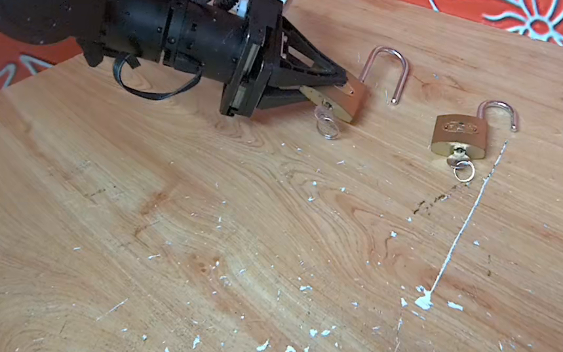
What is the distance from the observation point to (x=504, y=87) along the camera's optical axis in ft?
1.394

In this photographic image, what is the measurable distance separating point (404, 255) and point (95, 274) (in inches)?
9.08

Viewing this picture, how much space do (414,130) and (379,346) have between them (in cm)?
20.7

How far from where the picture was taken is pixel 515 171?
13.53 inches

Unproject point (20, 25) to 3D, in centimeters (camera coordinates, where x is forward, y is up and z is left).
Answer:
(31.2, 8.7, 15.2)

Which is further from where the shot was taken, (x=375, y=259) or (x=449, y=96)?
(x=449, y=96)

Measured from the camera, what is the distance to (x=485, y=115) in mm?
401

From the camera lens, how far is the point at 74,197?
1.470 ft

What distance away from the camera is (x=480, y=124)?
374 millimetres

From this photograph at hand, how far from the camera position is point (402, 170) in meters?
0.377

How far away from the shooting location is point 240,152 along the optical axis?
0.444 metres

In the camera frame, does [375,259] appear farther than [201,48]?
No

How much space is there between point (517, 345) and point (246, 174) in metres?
0.262

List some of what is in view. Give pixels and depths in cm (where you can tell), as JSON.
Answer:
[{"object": "smaller brass padlock", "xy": [459, 131], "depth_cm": 37.2}, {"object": "key ring", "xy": [327, 126]}]

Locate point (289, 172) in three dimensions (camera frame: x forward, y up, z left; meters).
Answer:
(0.407, 0.003, -0.010)

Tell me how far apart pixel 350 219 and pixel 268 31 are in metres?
0.160

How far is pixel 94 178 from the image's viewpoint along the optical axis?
461mm

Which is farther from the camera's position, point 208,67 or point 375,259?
point 208,67
